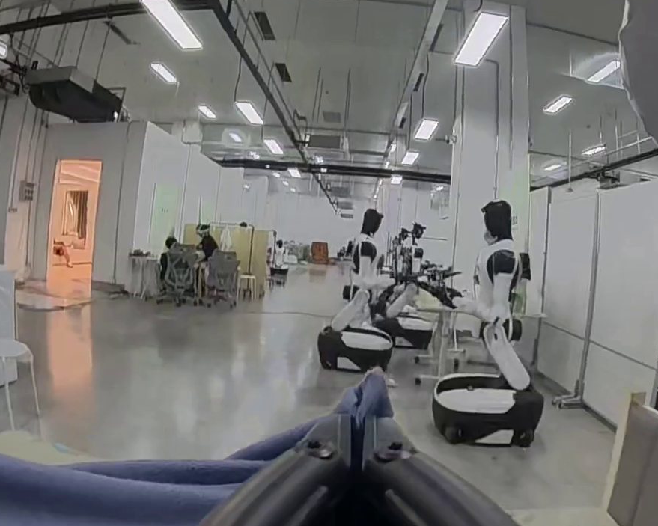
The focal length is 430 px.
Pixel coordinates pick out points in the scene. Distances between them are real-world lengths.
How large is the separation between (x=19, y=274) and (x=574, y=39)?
36.828 ft

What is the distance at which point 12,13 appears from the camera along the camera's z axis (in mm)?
5775

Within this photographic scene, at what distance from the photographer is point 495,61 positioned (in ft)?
19.364

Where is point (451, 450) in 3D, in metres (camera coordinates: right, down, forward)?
(0.747, 1.179, 2.436)

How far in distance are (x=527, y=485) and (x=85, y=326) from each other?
4901 millimetres

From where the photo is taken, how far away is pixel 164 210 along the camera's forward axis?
8000 mm

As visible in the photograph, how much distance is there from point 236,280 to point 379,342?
3.768 m

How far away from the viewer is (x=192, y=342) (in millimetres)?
4732

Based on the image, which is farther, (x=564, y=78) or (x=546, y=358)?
(x=564, y=78)

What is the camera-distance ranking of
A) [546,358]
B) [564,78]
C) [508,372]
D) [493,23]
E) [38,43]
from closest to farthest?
1. [508,372]
2. [493,23]
3. [546,358]
4. [38,43]
5. [564,78]

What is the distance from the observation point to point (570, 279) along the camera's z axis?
11.408 ft

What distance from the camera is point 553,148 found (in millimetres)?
8843

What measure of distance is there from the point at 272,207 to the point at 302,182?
825 millimetres

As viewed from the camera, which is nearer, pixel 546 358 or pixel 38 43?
pixel 546 358

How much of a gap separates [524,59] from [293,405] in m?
6.085

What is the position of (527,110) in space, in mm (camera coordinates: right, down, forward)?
(3057, -2354, 5838)

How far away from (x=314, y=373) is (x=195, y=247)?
3909mm

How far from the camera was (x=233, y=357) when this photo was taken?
437.1 centimetres

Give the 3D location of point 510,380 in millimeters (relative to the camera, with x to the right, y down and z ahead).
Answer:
(1172, 776, 2543)

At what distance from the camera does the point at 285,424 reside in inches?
110.37

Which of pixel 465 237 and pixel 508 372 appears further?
pixel 465 237

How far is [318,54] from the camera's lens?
7974mm

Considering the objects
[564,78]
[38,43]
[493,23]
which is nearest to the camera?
[493,23]
